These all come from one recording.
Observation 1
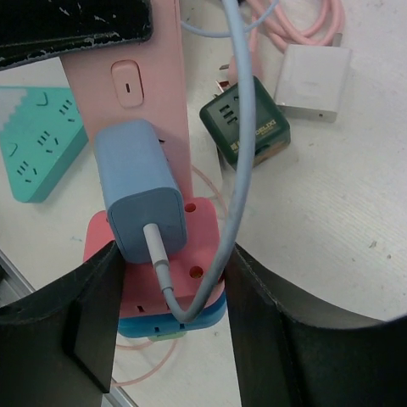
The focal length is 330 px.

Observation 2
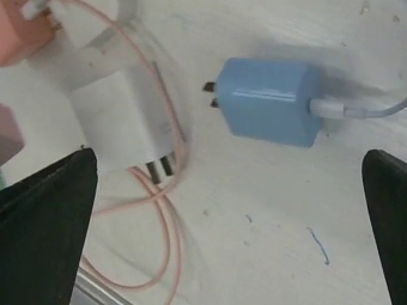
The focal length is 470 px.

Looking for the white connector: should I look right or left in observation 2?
Left.
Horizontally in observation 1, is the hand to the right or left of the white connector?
Left.
